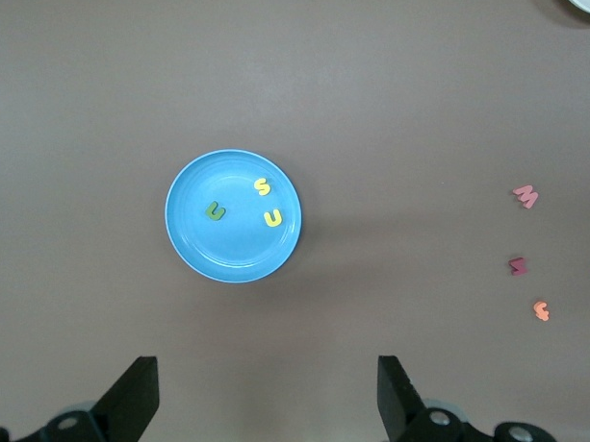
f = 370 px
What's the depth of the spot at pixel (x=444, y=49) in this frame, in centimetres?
In camera coordinates, the spot at pixel (x=444, y=49) has a depth of 51.4 centimetres.
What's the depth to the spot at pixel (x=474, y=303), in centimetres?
The distance between the lens and the spot at pixel (x=474, y=303) is 58.9 centimetres.
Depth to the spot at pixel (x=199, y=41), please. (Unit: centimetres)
Seen from the camera, the spot at pixel (x=199, y=41) lies at a depth of 51.4 centimetres.
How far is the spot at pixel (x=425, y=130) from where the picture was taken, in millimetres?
The spot at pixel (x=425, y=130) sits 536 millimetres from the camera.
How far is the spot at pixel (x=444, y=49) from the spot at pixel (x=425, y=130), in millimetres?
The distance from the spot at pixel (x=444, y=49) to the spot at pixel (x=425, y=130) is 110 millimetres.
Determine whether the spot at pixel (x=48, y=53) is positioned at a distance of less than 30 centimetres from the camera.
No.
